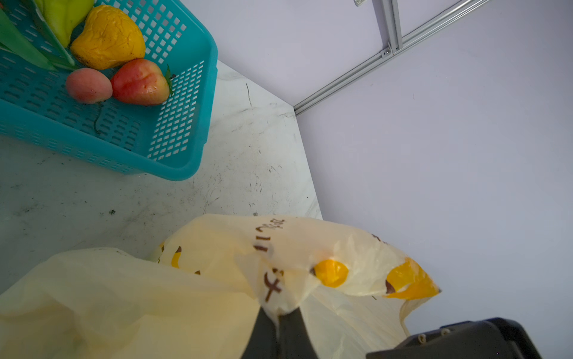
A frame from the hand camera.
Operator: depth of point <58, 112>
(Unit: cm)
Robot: Approximately 22.4 centimeters.
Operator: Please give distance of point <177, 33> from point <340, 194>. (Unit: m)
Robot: They're about 0.654 meters apart.
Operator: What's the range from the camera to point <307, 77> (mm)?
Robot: Somewhere near 701 millimeters.
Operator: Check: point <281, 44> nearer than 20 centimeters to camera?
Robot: nope
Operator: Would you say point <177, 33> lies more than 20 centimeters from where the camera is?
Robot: yep
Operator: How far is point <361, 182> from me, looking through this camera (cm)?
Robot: 73.2 centimeters.
